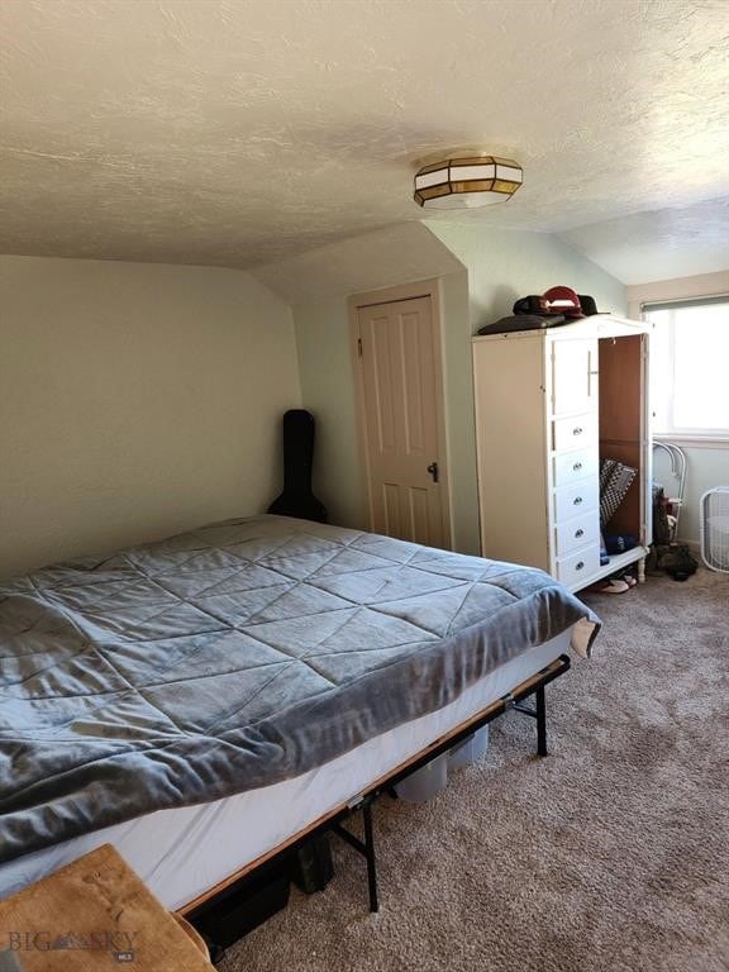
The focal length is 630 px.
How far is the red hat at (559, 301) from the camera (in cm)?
326.0
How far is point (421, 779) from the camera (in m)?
2.199
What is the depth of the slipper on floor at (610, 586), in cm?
391.6
